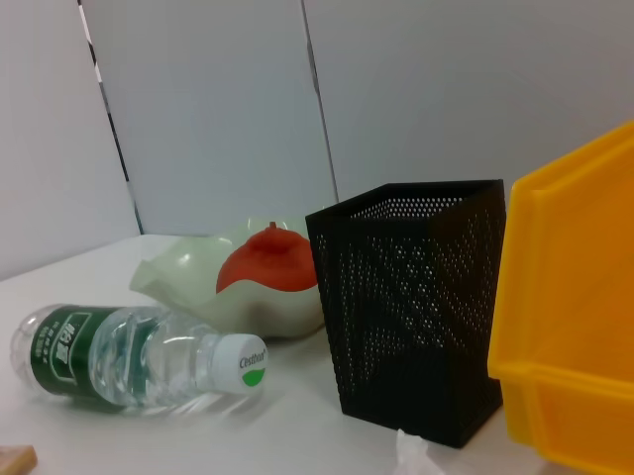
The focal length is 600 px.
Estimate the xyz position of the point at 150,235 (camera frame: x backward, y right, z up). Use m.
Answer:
(-0.899, -0.259, 0.006)

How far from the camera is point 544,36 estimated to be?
1.450 feet

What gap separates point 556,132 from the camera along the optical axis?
0.459 m

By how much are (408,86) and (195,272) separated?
24.8 cm

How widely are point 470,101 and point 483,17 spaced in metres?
0.065

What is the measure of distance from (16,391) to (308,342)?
21.2 cm

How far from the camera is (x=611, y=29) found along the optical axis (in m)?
0.412

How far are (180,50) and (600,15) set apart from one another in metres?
0.481

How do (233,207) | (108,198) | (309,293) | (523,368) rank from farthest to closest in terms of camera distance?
(108,198) → (233,207) → (309,293) → (523,368)

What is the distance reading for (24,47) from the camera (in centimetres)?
78.2

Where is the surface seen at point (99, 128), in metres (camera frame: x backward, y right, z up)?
(-0.859, -0.318, 0.158)

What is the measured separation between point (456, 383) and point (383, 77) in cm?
34.3

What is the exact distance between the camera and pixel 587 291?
0.856 ft

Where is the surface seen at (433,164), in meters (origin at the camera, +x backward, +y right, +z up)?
(-0.539, 0.099, 0.067)

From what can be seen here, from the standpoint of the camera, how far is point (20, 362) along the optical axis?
0.383 metres

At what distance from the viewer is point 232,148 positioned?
71.8cm

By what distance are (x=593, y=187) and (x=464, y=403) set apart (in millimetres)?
113

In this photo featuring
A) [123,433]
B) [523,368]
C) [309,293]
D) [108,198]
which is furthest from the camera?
[108,198]

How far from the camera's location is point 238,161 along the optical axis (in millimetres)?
719

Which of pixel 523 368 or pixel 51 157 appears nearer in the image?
pixel 523 368

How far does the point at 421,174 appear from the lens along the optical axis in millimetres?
551

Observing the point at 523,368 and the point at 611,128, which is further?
the point at 611,128

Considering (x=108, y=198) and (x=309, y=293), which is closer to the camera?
(x=309, y=293)
